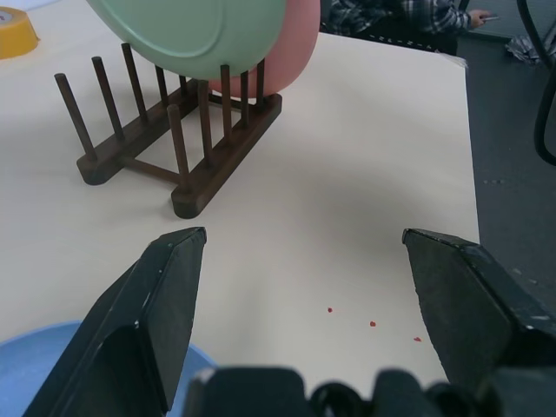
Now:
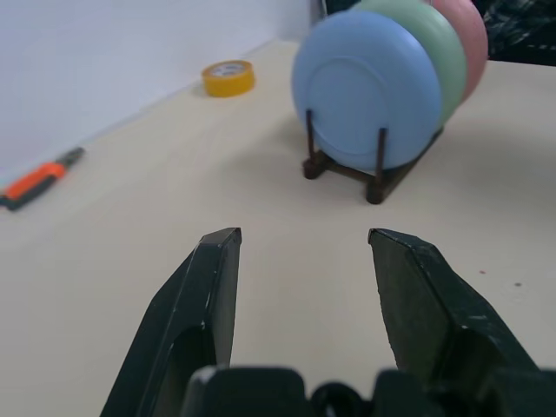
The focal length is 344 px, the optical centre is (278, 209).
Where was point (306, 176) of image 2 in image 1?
[85, 181]
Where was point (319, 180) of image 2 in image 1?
[107, 185]
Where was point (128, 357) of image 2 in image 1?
on the gripper
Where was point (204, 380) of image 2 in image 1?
on the gripper
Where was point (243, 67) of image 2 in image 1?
[14, 17]
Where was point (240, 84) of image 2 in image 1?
[10, 42]
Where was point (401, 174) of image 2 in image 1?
[225, 171]
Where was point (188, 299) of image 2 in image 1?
on the gripper
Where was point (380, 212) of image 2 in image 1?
hidden
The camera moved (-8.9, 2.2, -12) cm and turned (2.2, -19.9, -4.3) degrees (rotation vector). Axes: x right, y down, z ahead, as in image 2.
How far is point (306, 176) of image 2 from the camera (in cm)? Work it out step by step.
Same point in image 1: (85, 181)
Lens distortion: small
Without the rotation = (85, 181) rotated by (-2.2, 19.9, 4.3) degrees = (223, 188)
Shift in x = 223 − 306 = -83 px
Pixels from centre = 223 − 278 = -55 px
Depth = (focal length × move right − pixels from centre × move ahead) / shift = (344 × (-8.9) − (-55) × (-12)) / (-83) = (-3061.6 − 660) / (-83) = -3721.6 / (-83) = 44.8 cm
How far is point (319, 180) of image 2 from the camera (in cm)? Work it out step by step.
Same point in image 1: (107, 185)
Lens distortion: small
Without the rotation = (107, 185) rotated by (-2.2, 19.9, 4.3) degrees = (240, 193)
Shift in x = 240 − 319 = -79 px
Pixels from centre = 240 − 278 = -38 px
Depth = (focal length × move right − pixels from centre × move ahead) / shift = (344 × (-8.9) − (-38) × (-12)) / (-79) = (-3061.6 − 456) / (-79) = -3517.6 / (-79) = 44.5 cm
